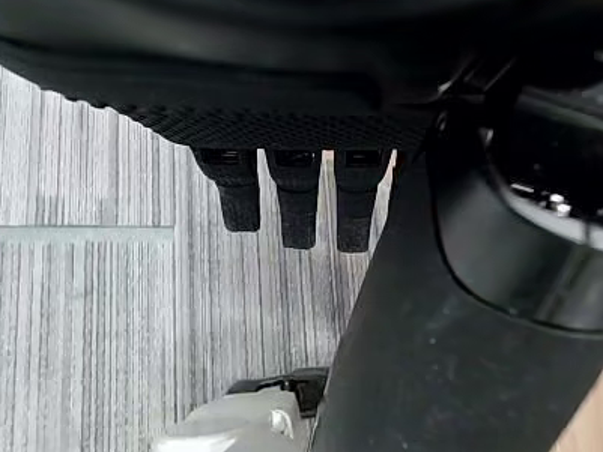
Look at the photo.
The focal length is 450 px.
farther of the surface at <160, 224> and the surface at <361, 325>: the surface at <160, 224>
the surface at <433, 437> camera depth: 2.6 inches
the surface at <447, 440> z distance from camera: 2.6 inches
